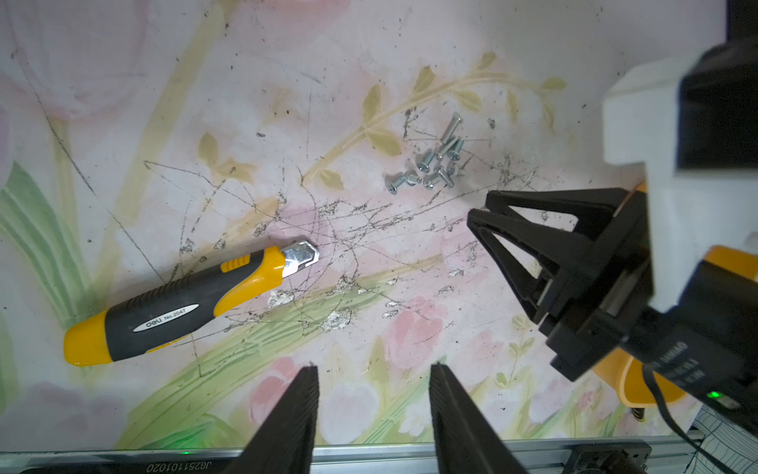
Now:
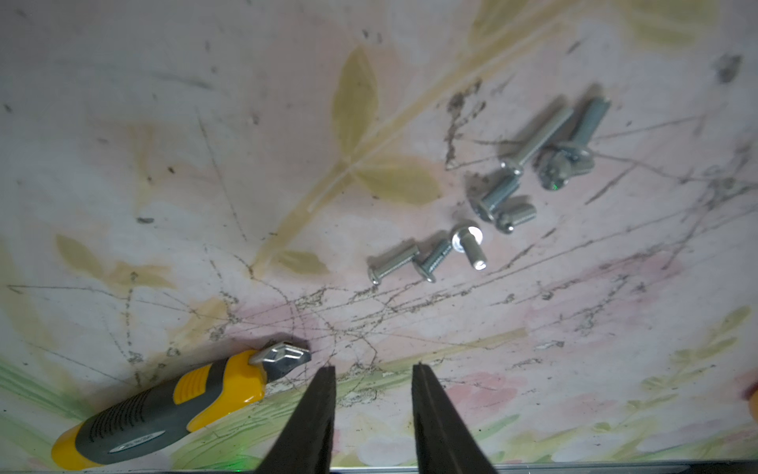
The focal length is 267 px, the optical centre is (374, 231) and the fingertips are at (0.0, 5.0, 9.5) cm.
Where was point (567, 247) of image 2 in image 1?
[454, 195]
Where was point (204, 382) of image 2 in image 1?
[248, 258]
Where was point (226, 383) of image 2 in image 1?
[265, 257]
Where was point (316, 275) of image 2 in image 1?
[336, 190]
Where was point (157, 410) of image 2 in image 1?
[204, 278]
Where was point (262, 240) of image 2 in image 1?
[315, 160]
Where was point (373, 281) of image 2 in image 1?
[365, 200]
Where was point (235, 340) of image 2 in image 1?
[270, 238]
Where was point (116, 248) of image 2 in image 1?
[234, 148]
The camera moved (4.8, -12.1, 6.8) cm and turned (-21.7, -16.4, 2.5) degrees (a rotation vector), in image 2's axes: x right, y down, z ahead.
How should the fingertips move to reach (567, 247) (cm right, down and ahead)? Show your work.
Same point in image 1: (454, 195)
Lens distortion: small
With the camera's turn undone = (454, 195) rotated by (21.7, 16.4, -2.5) degrees = (565, 57)
Disparity in y = 57 − 247 = -190 px
Pixels from centre = 57 − 231 = -174 px
Depth = (focal length × move down − pixels from centre × move ahead) ÷ disparity = (267 × (-12.1) − (-174) × 6.8) ÷ (-190) = (-3230.7 − (-1183.2)) ÷ (-190) = -2047.5 ÷ (-190) = 10.8 cm
Right of the camera = (x − centre x) × depth ÷ focal length = (567 − 374) × 10.8 ÷ 267 = 7.8 cm
Down from the camera = (y − centre y) × depth ÷ focal length = (247 − 231) × 10.8 ÷ 267 = 0.6 cm
From the fingertips = (right, down, depth) − fingertips = (7.8, 0.6, 10.8) − (0.0, 5.0, 9.5) = (7.8, -4.4, 1.3) cm
Would closing now pinch that exact spot? no
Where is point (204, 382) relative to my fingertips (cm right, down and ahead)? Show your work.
Same point in image 1: (248, 258)
Lens distortion: small
With the camera's turn undone = (248, 258) rotated by (21.7, 16.4, -2.5) degrees = (330, 160)
Disparity in y = 160 − 382 = -222 px
Pixels from centre = 160 − 231 = -71 px
Depth = (focal length × move down − pixels from centre × move ahead) ÷ disparity = (267 × (-12.1) − (-71) × 6.8) ÷ (-222) = (-3230.7 − (-482.8)) ÷ (-222) = -2747.9 ÷ (-222) = 12.4 cm
Right of the camera ≈ -7.9 cm
Down from the camera ≈ 6.6 cm
From the fingertips = (right, down, depth) − fingertips = (-7.9, 6.6, 12.4) − (0.0, 5.0, 9.5) = (-7.9, 1.6, 2.9) cm
Would closing now pinch that exact spot? no
